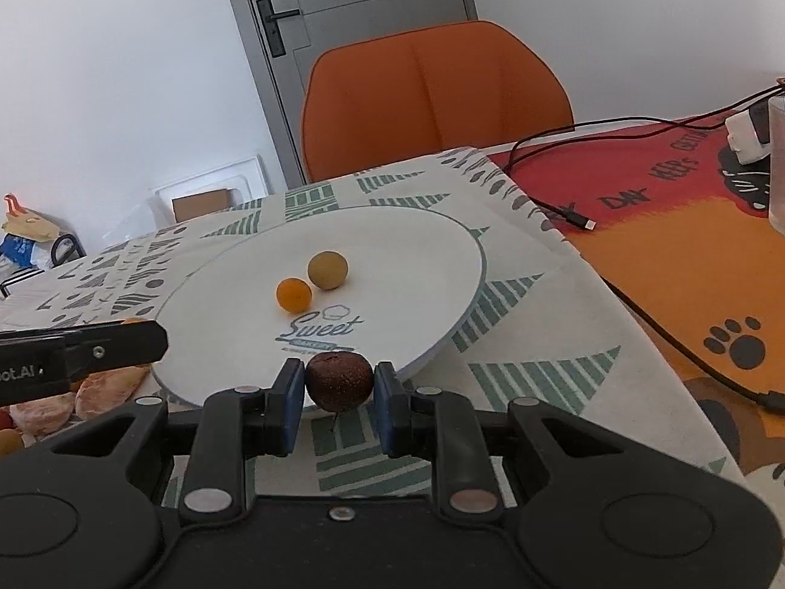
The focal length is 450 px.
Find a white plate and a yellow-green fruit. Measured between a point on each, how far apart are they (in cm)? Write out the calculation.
White plate: at (415, 276), depth ~ 28.3 cm
Yellow-green fruit: at (327, 268), depth ~ 30.5 cm
Offset in the image plane ~ 5.6 cm
Depth offset = 30.5 - 28.3 = 2.2 cm
Straight-line distance = sqrt(offset in the image plane**2 + depth offset**2) = sqrt(5.6**2 + 2.2**2) = 6.0 cm
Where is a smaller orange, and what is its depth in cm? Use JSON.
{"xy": [293, 295], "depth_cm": 29.2}
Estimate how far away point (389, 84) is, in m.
0.741
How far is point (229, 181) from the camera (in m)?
1.708
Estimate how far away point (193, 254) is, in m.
0.445
